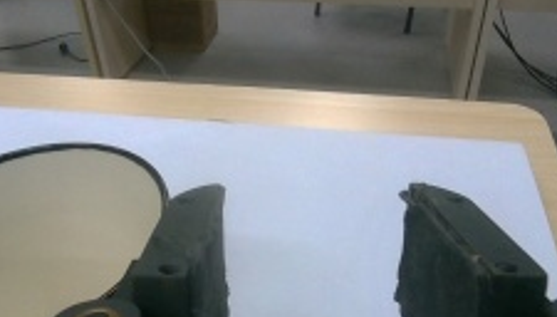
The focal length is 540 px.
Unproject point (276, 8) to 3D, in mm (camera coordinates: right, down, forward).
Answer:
(-13, -682, 2511)

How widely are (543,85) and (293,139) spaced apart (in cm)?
172.8

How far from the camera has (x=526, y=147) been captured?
1.266ft

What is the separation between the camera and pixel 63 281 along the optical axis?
0.668 feet

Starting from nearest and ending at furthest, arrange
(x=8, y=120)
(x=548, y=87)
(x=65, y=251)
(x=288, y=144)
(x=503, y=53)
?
(x=65, y=251) → (x=288, y=144) → (x=8, y=120) → (x=548, y=87) → (x=503, y=53)

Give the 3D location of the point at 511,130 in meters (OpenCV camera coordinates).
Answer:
(0.173, -0.021, 0.405)

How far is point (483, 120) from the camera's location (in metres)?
0.42

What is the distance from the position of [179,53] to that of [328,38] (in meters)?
0.60

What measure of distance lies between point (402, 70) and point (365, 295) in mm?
1799

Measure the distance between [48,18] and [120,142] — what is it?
2394 millimetres

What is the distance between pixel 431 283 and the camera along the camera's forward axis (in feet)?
0.28

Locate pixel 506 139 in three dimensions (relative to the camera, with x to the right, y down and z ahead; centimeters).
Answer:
(16.5, -1.3, 39.4)

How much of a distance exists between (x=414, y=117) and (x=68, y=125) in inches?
10.29

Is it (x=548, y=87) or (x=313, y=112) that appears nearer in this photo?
(x=313, y=112)

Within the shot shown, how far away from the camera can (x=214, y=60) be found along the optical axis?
2072 millimetres

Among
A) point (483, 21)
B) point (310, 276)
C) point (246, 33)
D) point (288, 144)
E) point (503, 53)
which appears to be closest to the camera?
point (310, 276)

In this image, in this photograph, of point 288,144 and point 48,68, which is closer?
point 288,144

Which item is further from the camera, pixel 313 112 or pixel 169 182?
pixel 313 112

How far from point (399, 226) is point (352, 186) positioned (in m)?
0.04

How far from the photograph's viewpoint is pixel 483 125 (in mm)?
412

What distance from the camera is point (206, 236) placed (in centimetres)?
8.6

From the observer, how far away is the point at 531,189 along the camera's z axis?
315mm

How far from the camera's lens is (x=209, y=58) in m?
2.09
